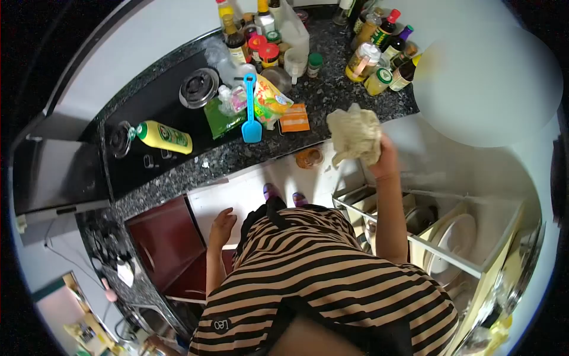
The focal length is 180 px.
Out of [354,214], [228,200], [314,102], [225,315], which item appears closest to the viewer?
[225,315]

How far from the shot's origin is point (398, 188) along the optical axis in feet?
1.196

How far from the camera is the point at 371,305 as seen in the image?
0.151 metres

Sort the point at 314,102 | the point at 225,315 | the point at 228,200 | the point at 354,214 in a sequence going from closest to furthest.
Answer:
the point at 225,315
the point at 314,102
the point at 354,214
the point at 228,200

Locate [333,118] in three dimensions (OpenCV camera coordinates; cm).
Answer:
(12.4, -16.4, 44.7)

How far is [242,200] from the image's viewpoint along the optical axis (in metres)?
1.351

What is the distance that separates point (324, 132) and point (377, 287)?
508mm

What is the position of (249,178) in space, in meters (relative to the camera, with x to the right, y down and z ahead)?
(-0.281, -0.023, 1.362)

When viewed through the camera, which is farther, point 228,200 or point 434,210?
point 228,200

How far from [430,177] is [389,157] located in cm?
83.4

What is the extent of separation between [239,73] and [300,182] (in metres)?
1.024

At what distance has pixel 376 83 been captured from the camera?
51.2cm

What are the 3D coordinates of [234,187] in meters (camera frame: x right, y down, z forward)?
(-0.400, 0.045, 1.352)

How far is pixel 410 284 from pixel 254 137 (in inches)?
22.00

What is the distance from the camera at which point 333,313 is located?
155 mm

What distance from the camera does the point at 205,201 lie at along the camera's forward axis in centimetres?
139.1

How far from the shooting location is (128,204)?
599 mm

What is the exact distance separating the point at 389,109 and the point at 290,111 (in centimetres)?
39.3

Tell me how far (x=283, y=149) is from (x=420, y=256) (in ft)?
1.867

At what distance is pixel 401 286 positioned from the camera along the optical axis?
165 mm

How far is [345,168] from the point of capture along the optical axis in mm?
1388

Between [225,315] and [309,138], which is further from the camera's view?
[309,138]
